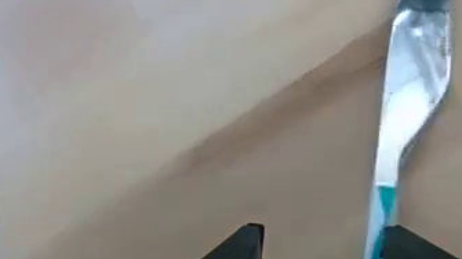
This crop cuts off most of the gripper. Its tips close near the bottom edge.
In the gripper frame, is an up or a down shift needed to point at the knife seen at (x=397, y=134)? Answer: It's up.
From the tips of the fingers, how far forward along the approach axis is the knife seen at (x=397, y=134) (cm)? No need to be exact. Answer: 3 centimetres ahead.
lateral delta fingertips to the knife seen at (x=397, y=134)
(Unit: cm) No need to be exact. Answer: Just about 2 centimetres right.
